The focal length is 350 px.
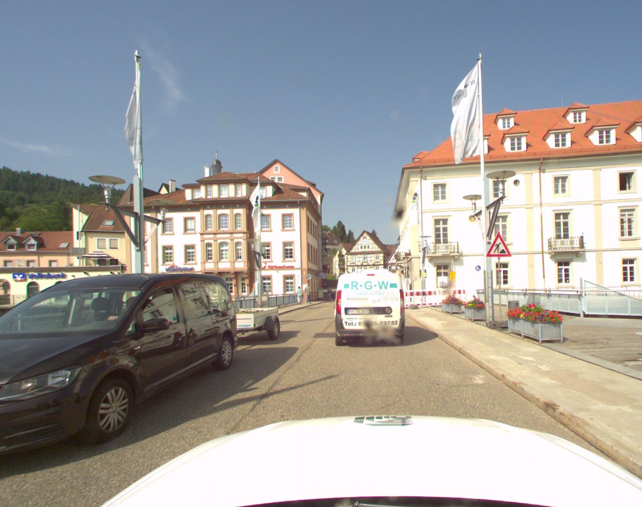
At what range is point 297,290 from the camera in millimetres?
37784

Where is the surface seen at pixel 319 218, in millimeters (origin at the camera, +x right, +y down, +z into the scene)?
(132, -4401, 47184)

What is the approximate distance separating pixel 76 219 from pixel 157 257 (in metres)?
25.5

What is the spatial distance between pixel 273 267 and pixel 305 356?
31.2 meters

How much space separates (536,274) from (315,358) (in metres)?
23.4

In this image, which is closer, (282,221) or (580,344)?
(580,344)

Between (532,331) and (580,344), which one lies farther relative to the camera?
(532,331)

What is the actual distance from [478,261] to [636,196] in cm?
1200

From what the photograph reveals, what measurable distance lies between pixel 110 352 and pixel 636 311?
14.2 meters

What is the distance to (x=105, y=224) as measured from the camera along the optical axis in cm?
5571

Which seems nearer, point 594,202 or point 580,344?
point 580,344

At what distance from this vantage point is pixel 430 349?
7719mm

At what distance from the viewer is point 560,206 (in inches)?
945

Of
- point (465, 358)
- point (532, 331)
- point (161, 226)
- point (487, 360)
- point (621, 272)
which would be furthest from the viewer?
point (621, 272)

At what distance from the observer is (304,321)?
51.8 ft

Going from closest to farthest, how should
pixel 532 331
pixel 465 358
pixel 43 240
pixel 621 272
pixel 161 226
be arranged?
pixel 465 358 < pixel 532 331 < pixel 161 226 < pixel 621 272 < pixel 43 240

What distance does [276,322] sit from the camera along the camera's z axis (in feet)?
35.0

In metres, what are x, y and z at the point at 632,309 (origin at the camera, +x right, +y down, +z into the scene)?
(10.53, 1.82, 10.28)

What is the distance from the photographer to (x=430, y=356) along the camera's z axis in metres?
7.17

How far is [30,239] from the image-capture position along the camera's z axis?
234 ft

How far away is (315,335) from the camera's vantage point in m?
10.8

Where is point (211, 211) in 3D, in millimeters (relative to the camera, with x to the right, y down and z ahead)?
(-10881, -4106, 39167)

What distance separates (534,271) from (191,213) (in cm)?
3395
